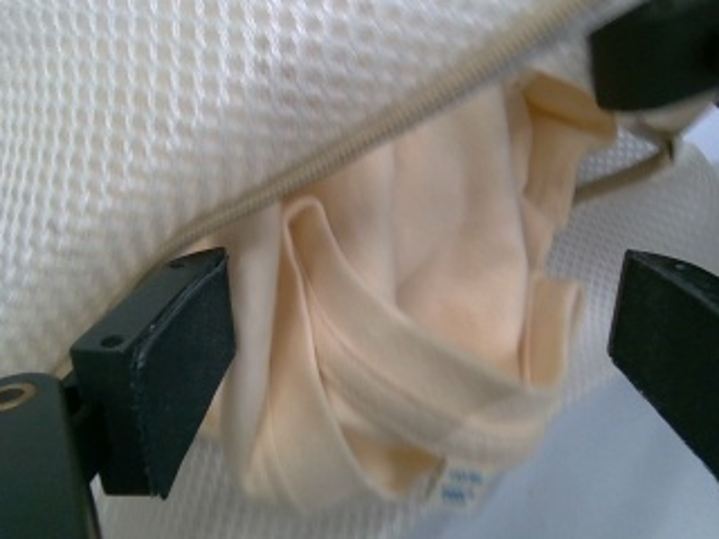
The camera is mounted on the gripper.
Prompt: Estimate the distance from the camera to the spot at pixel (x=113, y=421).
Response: 6.2 cm

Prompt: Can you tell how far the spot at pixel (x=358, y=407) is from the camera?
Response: 10.5 cm

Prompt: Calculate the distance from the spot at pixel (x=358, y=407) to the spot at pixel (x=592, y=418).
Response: 11.8 cm

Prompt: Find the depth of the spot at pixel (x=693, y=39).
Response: 8.9 cm

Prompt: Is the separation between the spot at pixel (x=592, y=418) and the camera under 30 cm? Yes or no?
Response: Yes

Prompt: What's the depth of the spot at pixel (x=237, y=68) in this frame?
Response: 8.3 cm

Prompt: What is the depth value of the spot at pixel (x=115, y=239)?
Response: 8.7 cm

